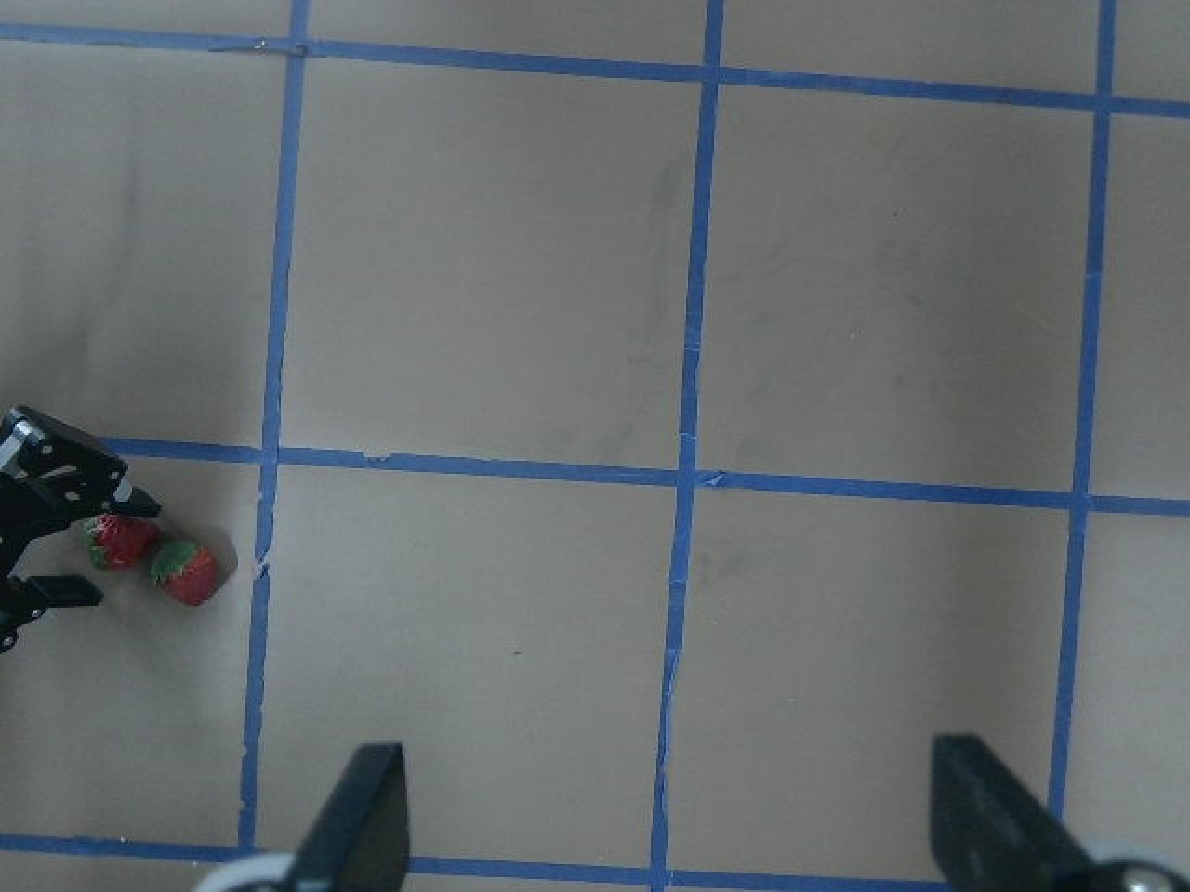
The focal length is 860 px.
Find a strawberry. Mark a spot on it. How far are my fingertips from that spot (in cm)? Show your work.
Where the fingertips would meet: at (662, 759), depth ~ 16.0 cm
Strawberry: at (118, 539), depth ~ 48.0 cm
Forward = object depth - fingertip depth = 48.0 - 16.0 = 32.0 cm
Right of the fingertips ~ -27.9 cm
Down from the fingertips ~ -0.7 cm
Total distance = sqrt(forward**2 + right**2 + down**2) = sqrt(32.0**2 + (-27.9)**2 + (-0.7)**2) = 42.5 cm
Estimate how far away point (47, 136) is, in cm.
50.0
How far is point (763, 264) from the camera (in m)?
0.509
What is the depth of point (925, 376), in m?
0.511
